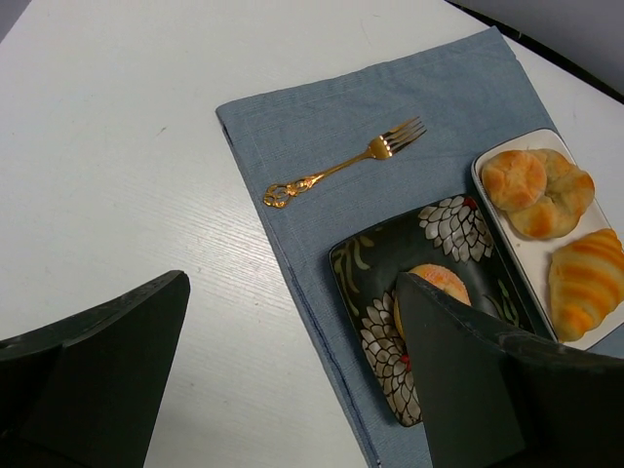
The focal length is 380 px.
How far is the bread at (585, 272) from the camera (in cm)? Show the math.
Physical span ≈ 10.8 cm
Edges: (584, 236), (589, 329)
Span in pixels = √((589 − 584)² + (329 − 236)²) = 93 px
Depth = focal length × physical span / span in pixels = 380 × 10.8 / 93 = 44.1 cm
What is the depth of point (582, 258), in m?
0.422
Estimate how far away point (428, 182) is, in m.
0.444
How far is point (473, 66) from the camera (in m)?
0.499
